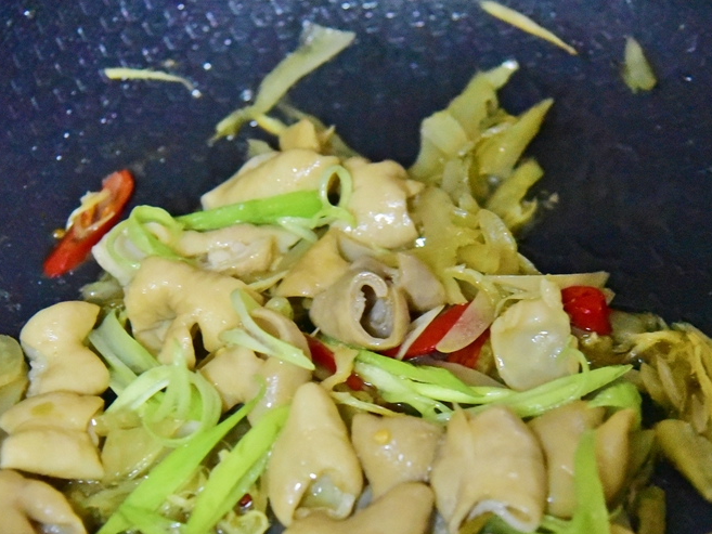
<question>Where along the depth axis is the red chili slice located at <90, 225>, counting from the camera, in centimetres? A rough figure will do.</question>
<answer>~36cm.</answer>
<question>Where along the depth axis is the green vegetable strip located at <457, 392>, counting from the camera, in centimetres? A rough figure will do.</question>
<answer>~32cm.</answer>
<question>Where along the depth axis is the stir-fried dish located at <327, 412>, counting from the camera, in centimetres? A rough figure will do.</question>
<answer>~30cm.</answer>
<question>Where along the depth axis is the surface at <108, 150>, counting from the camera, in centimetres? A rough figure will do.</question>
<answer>~37cm.</answer>
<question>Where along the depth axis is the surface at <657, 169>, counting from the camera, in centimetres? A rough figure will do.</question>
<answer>~35cm.</answer>
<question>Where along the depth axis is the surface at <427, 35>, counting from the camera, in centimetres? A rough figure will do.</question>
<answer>~38cm.</answer>
